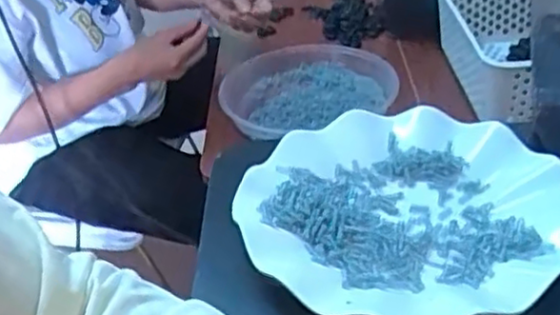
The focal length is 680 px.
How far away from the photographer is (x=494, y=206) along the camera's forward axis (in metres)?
0.401

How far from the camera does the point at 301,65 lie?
102.9cm

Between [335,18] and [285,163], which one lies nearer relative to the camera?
[285,163]

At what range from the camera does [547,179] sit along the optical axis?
1.314 feet

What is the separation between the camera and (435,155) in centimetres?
43.9

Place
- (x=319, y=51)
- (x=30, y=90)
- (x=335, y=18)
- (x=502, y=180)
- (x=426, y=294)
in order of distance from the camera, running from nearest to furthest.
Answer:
(x=426, y=294) < (x=502, y=180) < (x=30, y=90) < (x=319, y=51) < (x=335, y=18)

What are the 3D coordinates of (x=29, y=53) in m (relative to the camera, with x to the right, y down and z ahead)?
(-0.360, -0.149, 0.963)

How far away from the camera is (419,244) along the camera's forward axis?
384 millimetres

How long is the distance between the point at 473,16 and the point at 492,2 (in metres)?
0.045

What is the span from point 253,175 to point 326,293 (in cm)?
10.1

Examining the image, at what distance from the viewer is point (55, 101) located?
0.988 metres

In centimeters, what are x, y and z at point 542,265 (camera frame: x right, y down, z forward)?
(13.0, 5.4, 34.5)

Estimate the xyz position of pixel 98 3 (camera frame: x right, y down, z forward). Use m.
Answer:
(-0.276, -0.235, 1.026)

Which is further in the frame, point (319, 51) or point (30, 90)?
point (319, 51)

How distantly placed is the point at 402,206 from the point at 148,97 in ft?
2.453

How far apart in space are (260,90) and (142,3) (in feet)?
1.231

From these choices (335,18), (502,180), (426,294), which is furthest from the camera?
(335,18)

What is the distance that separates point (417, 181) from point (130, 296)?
0.699 feet

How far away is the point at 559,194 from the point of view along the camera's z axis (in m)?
0.389

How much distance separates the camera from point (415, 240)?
0.387 meters

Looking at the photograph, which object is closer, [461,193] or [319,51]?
[461,193]

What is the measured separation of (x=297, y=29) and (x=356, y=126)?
29.54 inches

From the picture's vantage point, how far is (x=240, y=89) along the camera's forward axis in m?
0.993
